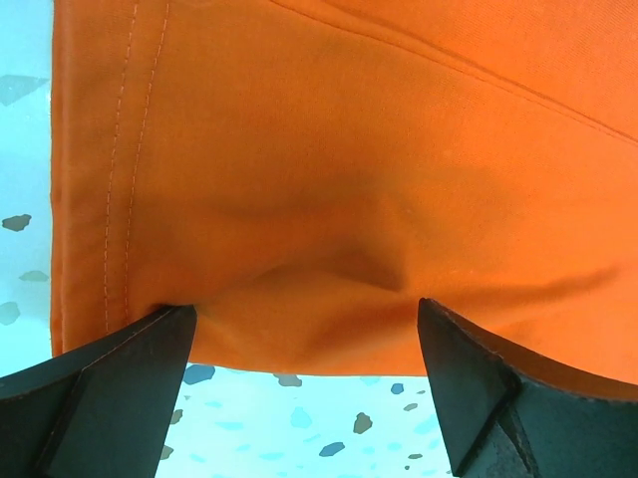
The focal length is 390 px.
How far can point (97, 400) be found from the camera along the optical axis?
0.084 meters

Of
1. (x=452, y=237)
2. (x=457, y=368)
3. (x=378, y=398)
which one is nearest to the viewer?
(x=457, y=368)

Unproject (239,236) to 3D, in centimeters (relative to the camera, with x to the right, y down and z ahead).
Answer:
(-2.8, -0.2, 12.9)

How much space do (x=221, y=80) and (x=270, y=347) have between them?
100mm

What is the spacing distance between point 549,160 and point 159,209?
5.56 inches

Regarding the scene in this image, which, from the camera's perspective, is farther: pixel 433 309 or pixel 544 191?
pixel 544 191

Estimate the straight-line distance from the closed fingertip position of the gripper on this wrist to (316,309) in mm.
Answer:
6

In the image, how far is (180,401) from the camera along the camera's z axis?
0.581ft

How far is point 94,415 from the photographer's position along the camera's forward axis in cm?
8.3

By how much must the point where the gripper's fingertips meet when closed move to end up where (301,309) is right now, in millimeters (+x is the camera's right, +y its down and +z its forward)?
(-1, 1, 1)

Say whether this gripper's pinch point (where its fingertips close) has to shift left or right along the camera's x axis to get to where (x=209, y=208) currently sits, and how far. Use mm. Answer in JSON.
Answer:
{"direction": "left", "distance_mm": 29}

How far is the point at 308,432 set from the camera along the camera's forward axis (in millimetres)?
209

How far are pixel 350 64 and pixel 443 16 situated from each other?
3.1 centimetres

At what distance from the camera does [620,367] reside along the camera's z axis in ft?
0.735

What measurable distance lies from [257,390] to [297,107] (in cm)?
13.2

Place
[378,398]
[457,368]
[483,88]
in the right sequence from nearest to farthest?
[457,368] < [483,88] < [378,398]

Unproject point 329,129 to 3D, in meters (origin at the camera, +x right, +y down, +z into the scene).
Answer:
(0.001, -0.035, 0.122)

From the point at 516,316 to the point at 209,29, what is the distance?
0.169 meters

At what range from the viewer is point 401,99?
0.122 m

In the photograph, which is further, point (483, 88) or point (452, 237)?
point (452, 237)

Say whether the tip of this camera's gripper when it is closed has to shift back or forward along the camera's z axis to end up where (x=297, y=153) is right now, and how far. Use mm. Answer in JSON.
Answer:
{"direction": "back", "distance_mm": 25}

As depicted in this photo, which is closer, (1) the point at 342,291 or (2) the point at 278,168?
(2) the point at 278,168

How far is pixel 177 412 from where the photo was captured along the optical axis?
0.181 metres

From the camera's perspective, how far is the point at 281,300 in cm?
14.6

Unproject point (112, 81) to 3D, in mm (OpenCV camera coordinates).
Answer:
(-58, -43, 104)

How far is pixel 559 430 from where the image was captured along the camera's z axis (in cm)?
6.1
